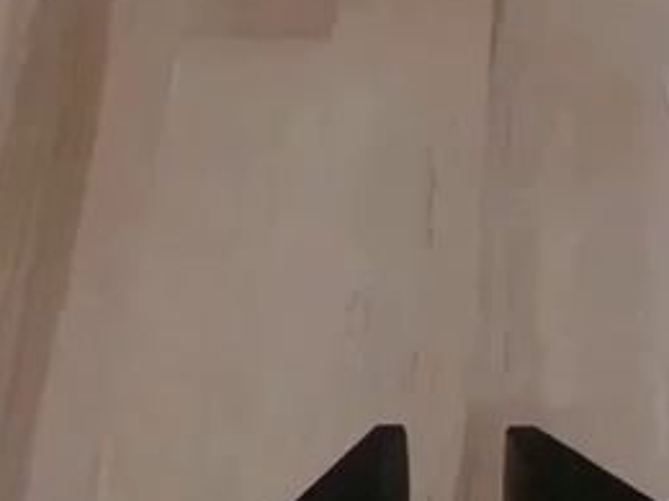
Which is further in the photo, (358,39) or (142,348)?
(358,39)

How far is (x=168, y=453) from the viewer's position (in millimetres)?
210

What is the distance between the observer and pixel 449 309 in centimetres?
21.5

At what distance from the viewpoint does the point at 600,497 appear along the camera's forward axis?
3.15 inches

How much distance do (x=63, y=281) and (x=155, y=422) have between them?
0.161 feet

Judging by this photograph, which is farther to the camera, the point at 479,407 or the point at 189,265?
the point at 189,265

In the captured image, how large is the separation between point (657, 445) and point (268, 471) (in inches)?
3.77

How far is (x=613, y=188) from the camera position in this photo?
0.221m

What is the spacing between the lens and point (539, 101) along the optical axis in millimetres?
234

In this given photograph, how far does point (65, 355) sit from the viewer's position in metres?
0.224

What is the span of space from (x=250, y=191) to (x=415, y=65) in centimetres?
6.0

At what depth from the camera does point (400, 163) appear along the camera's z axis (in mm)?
233

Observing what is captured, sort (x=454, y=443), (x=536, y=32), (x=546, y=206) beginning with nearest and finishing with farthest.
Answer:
1. (x=454, y=443)
2. (x=546, y=206)
3. (x=536, y=32)

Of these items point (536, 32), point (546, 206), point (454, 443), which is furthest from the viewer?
point (536, 32)

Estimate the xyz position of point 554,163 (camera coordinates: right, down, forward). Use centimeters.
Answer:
(6.0, -2.4, 22.6)

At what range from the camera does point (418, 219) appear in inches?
8.87

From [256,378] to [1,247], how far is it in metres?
0.083

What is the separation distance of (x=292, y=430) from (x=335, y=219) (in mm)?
58

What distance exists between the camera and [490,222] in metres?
0.222

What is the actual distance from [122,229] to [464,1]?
119mm

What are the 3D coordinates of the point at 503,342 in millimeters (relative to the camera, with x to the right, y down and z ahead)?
(43, 24, 209)

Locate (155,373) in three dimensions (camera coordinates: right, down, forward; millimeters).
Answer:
(-46, 33, 219)

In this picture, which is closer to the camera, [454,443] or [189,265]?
[454,443]
